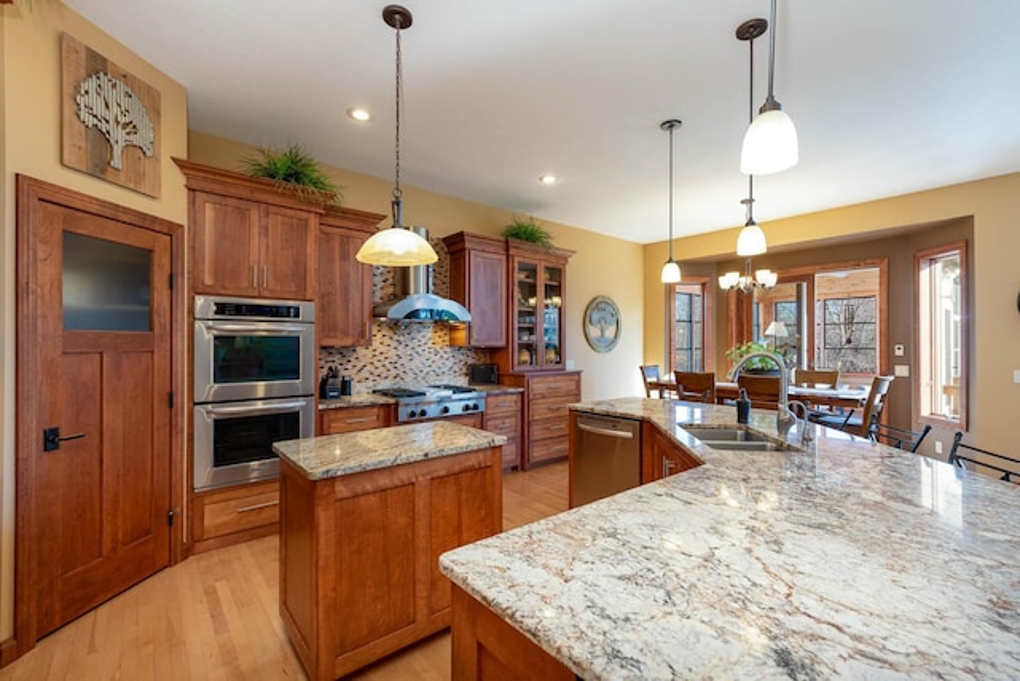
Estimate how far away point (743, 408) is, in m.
2.52
